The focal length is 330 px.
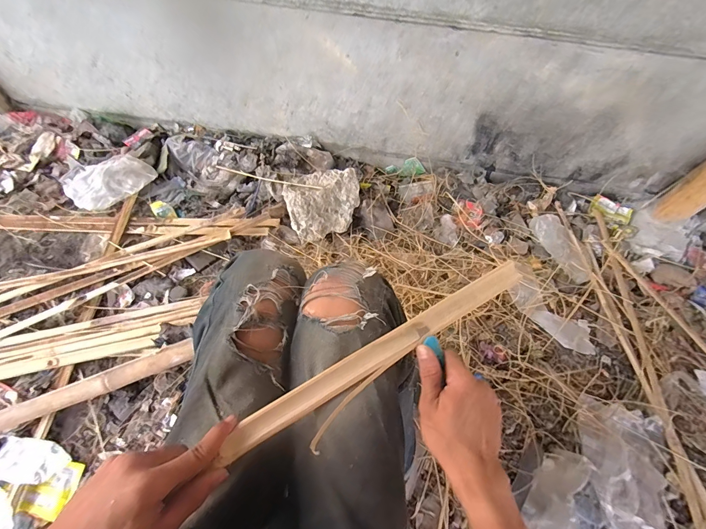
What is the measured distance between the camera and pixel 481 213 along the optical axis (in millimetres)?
1051

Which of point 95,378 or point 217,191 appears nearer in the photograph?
point 95,378

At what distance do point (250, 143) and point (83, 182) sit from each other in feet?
1.65

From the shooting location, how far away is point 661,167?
3.112 ft

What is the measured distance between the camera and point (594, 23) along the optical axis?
0.70 metres

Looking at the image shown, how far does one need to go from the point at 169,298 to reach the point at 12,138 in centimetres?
82.2

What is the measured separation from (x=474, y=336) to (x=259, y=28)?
936mm

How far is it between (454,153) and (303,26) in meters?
0.55

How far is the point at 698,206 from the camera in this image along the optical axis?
924 mm

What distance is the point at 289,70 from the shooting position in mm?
906

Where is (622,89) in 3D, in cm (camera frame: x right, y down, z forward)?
(64.6, -42.1, 80.1)

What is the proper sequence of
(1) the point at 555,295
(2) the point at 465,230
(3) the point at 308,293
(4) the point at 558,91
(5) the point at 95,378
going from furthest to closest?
(2) the point at 465,230 > (1) the point at 555,295 > (4) the point at 558,91 > (5) the point at 95,378 > (3) the point at 308,293

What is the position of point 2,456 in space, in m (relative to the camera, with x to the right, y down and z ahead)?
(-0.717, 0.392, 0.683)

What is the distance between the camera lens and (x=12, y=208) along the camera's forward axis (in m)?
0.97

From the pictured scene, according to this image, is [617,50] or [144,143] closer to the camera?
[617,50]

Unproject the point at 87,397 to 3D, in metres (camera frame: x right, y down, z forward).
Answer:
(-0.568, 0.286, 0.714)

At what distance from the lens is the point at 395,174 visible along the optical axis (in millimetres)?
1112

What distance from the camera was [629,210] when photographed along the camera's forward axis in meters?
1.03

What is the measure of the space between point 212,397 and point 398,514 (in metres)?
0.24

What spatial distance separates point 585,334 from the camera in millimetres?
868

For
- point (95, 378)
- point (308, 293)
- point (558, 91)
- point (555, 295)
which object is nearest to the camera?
point (308, 293)

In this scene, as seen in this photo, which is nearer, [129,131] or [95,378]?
[95,378]

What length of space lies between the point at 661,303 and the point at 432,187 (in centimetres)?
67.8
